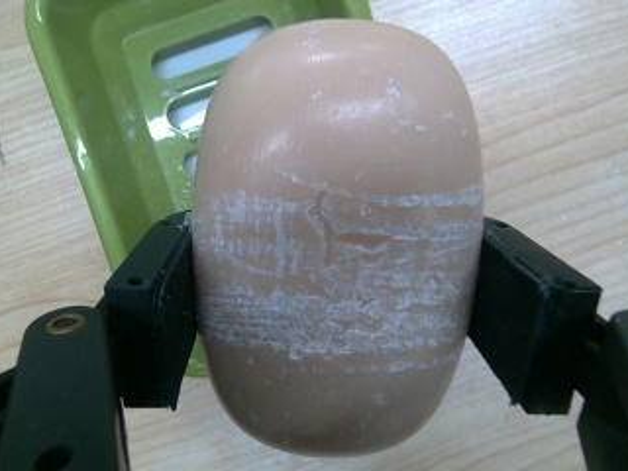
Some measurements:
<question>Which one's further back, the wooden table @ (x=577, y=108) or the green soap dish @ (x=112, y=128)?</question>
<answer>wooden table</answer>
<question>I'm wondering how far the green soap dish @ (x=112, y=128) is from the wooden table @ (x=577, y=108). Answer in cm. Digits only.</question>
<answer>16</answer>
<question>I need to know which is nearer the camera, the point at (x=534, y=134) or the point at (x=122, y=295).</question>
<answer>point at (x=122, y=295)</answer>
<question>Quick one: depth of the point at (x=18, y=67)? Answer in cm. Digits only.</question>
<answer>15</answer>
